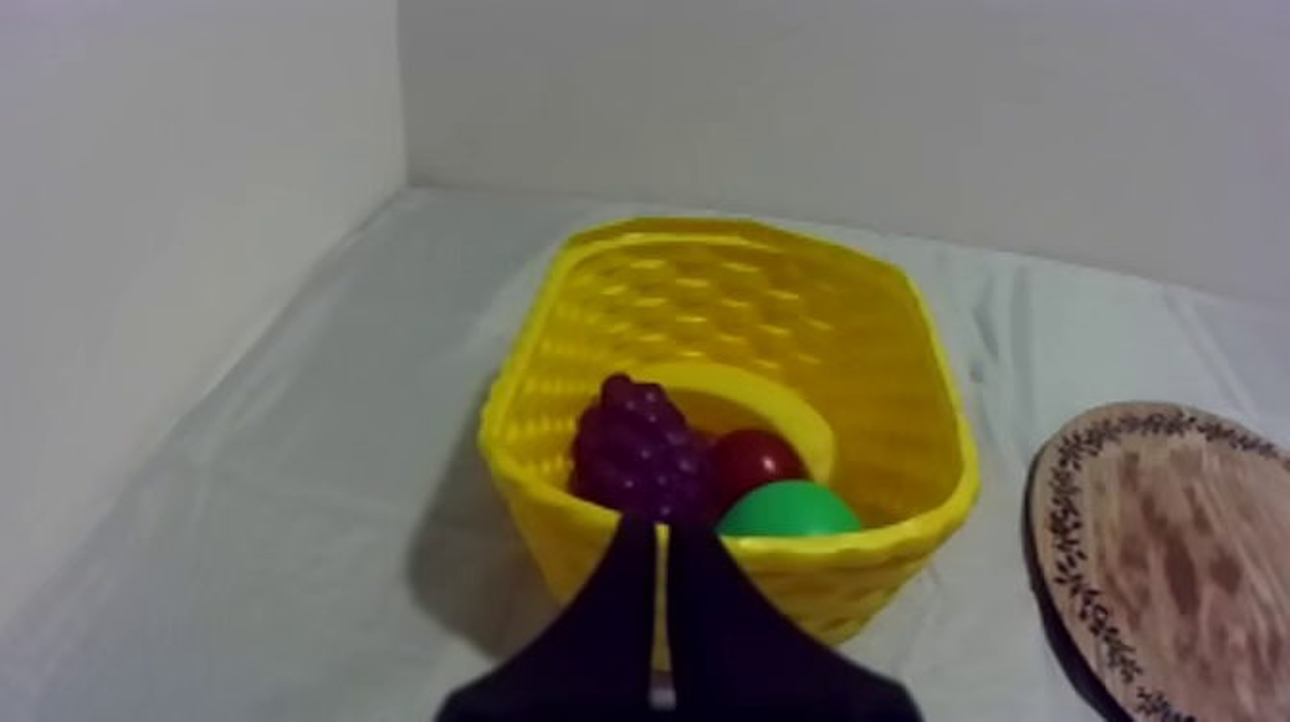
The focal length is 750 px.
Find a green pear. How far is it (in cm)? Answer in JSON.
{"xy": [788, 511], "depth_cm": 29.9}
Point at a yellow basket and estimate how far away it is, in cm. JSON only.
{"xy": [574, 336], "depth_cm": 40.3}
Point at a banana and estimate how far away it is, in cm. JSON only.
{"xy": [759, 400], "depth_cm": 41.0}
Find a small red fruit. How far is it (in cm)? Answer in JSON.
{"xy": [755, 461], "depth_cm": 35.0}
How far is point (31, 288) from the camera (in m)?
0.29
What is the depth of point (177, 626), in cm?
31.2
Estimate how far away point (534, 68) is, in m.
0.67
